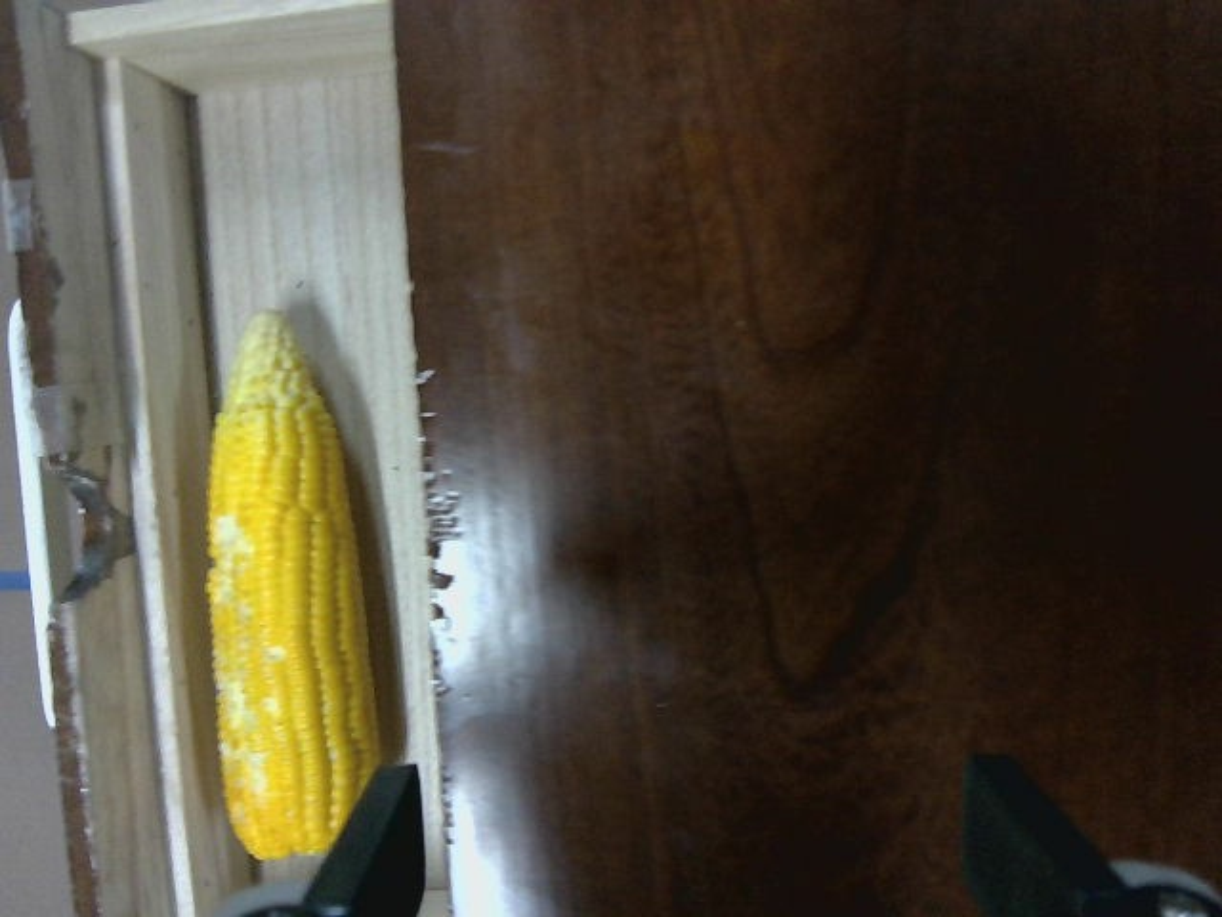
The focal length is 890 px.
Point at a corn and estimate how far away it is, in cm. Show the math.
Location: (291, 644)
Edge pixels: (254, 319), (310, 853)
Size in the image = √((310 - 254)² + (853 - 319)²) = 537 px
Actual size ≈ 18.0 cm
Depth = focal length × actual size / size in the image = 890 × 18.0 / 537 = 29.8 cm
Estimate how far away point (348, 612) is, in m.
0.30
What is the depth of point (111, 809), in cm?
28.2
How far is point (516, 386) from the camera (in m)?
0.24
